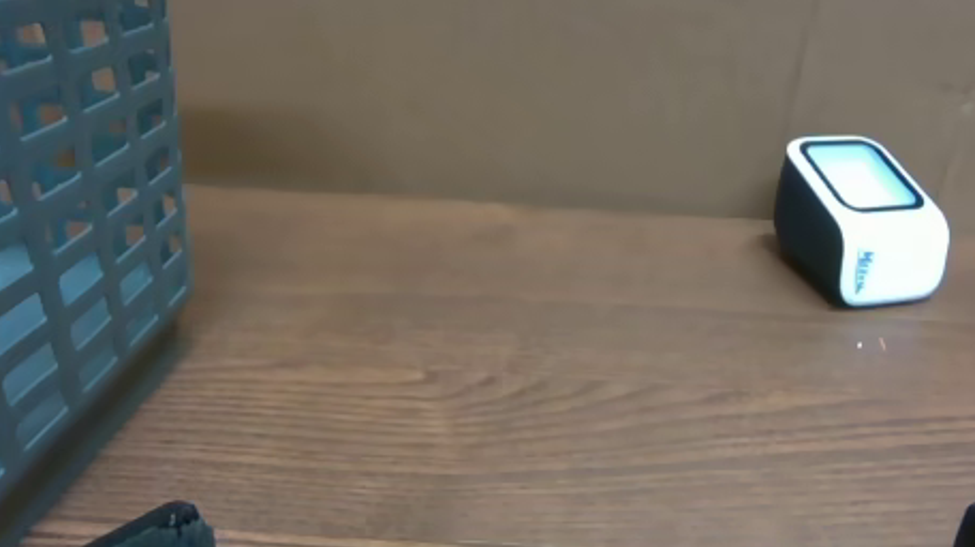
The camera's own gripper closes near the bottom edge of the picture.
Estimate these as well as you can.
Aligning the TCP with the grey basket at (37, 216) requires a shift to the left.
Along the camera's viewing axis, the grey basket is 25.4 cm out.
